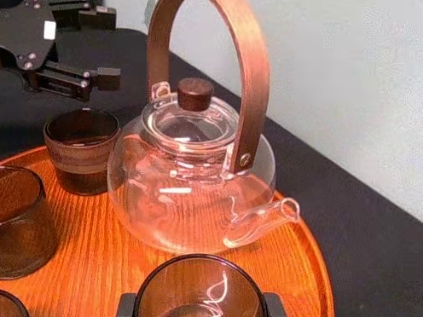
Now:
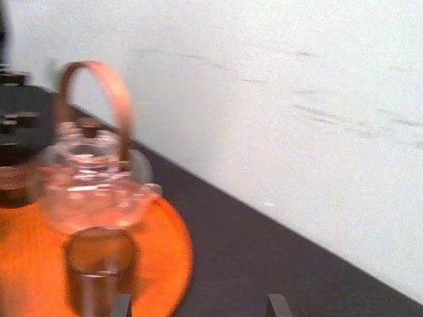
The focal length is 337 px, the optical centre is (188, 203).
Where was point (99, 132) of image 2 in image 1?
[208, 102]
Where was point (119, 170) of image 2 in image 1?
[234, 167]
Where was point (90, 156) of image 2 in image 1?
[192, 140]
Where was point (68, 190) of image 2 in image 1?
[156, 190]
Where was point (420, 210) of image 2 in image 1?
out of view
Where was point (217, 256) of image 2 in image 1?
[369, 309]
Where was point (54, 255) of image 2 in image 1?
[131, 278]
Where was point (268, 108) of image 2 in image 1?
out of view
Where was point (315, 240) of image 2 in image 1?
out of view
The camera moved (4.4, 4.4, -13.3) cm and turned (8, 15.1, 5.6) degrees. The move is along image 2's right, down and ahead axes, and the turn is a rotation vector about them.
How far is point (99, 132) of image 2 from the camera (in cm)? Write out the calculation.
Same point in image 1: (208, 102)
Lens distortion: small
Corrected for the turn = (208, 102) rotated by (-8, -15.1, -5.6) degrees = (111, 153)
Shift in y = 153 − 132 = 21 px
Pixels from centre = 153 − 203 = -50 px
Depth = (focal length × move down − pixels from centre × move ahead) / shift = (337 × 4.4 − (-50) × (-13.3)) / 21 = (1482.8 − 665) / 21 = 817.8 / 21 = 38.9 cm
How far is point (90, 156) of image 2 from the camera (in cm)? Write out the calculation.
Same point in image 1: (192, 140)
Lens distortion: small
Corrected for the turn = (192, 140) rotated by (-8, -15.1, -5.6) degrees = (98, 191)
Shift in y = 191 − 156 = 35 px
Pixels from centre = 191 − 203 = -12 px
Depth = (focal length × move down − pixels from centre × move ahead) / shift = (337 × 4.4 − (-12) × (-13.3)) / 35 = (1482.8 − 159.6) / 35 = 1323.2 / 35 = 37.8 cm
